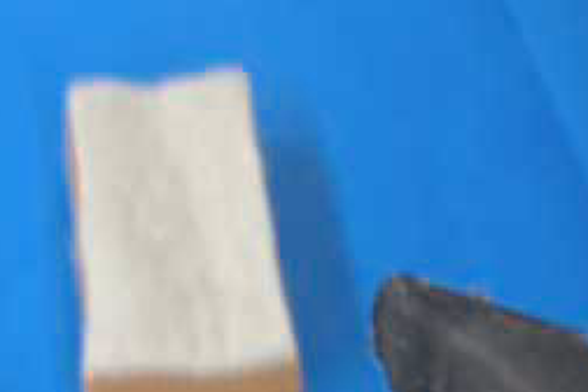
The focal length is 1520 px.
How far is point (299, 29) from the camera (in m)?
0.499
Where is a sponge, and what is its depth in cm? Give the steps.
Position in the image: (192, 344)
Edges: (75, 258), (273, 241)
Apparent size = sqrt((273 - 75)^2 + (258 - 241)^2) = 199 px
True size ≈ 5.4 cm
Depth = focal length * true size / apparent size = 1520 * 5.4 / 199 = 41.2 cm
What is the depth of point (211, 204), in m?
0.422
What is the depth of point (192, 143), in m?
0.438
